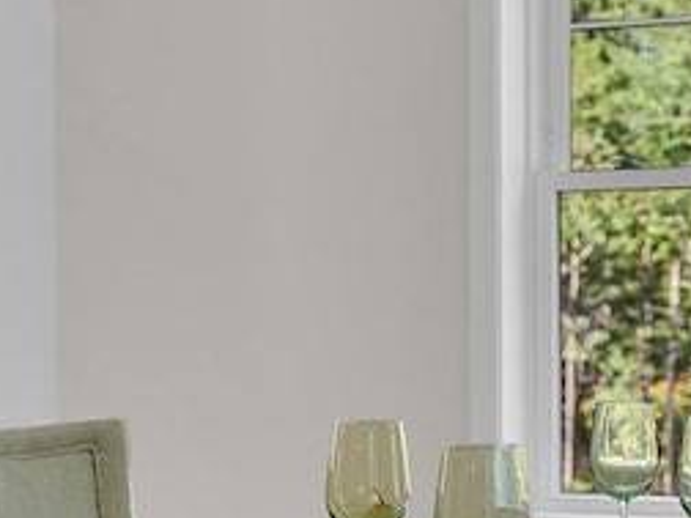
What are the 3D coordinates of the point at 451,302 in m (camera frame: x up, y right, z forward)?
(-0.09, 0.22, 3.99)

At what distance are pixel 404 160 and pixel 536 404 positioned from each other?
585 millimetres

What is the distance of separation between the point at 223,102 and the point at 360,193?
0.40 meters

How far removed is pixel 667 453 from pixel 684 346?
0.23m

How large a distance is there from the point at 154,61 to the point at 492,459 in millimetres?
2935

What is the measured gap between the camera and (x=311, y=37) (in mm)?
4169

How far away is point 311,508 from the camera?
163 inches

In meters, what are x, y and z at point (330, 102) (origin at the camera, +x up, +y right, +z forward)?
(0.33, -0.03, 4.14)

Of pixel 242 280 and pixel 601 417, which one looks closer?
pixel 601 417

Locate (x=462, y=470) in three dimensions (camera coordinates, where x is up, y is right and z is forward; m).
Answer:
(-0.17, 0.09, 1.54)

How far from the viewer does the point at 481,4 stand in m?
3.96

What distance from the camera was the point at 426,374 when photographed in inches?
158

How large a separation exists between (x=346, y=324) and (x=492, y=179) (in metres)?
0.46

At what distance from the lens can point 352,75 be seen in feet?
13.5

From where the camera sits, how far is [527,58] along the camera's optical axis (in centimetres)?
404

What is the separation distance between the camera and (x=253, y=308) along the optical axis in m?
4.22

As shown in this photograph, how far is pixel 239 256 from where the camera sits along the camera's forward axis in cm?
424

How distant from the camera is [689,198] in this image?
154 inches

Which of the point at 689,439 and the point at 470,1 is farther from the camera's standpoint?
the point at 470,1

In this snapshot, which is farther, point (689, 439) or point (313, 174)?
point (313, 174)

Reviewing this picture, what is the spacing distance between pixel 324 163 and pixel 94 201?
60 cm
